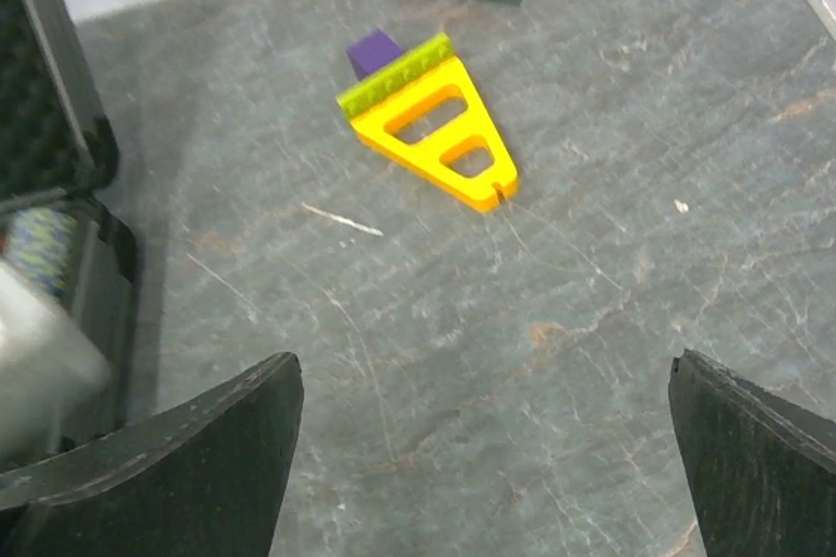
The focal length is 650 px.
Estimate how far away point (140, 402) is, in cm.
41.3
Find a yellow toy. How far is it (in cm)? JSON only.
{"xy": [421, 80], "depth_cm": 48.3}
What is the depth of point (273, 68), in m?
0.539
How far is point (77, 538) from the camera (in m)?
0.069
